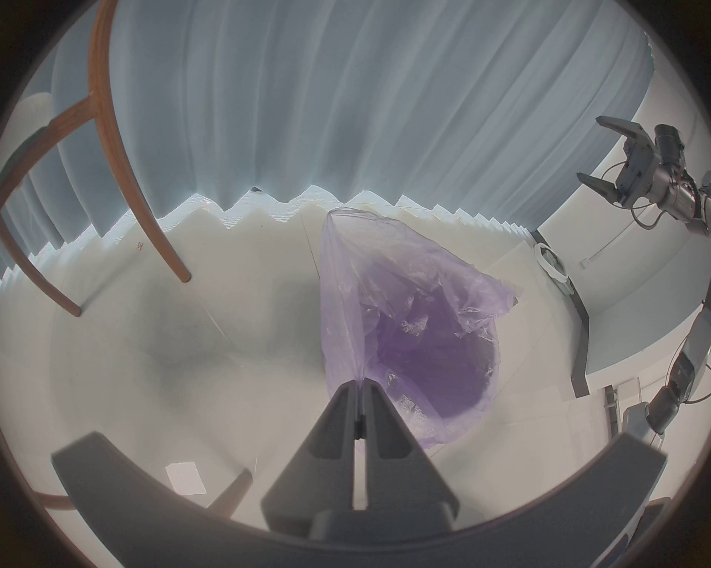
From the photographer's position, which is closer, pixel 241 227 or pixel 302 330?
pixel 302 330

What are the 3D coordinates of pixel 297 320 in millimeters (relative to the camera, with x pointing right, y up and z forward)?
(-129, -78, 410)

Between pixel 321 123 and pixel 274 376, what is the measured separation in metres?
0.61

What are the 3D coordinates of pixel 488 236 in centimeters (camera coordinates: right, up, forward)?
(80.6, 29.5, 101.4)

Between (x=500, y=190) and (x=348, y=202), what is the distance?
873mm

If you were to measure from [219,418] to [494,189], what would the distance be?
4.477ft

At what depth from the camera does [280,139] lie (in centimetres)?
38.3

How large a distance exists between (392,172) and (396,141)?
11.4cm

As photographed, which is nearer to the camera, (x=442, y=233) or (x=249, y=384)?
(x=249, y=384)

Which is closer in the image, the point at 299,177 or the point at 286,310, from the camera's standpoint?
the point at 286,310

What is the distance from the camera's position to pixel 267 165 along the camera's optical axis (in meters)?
0.45

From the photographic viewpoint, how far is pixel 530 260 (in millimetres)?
1150

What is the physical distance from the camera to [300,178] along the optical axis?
0.52 m

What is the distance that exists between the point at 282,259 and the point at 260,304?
0.14 metres

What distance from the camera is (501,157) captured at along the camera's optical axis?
2.073 ft

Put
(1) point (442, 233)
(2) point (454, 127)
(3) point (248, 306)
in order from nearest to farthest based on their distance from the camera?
1. (3) point (248, 306)
2. (2) point (454, 127)
3. (1) point (442, 233)

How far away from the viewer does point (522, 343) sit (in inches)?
24.25

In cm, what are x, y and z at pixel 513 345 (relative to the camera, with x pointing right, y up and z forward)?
(60.1, -23.3, 59.1)

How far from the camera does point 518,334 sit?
0.64m

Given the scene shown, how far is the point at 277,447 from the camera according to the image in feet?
0.87

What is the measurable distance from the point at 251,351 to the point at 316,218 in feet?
1.43

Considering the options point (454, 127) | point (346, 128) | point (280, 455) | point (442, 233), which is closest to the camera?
point (280, 455)

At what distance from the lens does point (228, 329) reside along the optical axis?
1.136 ft
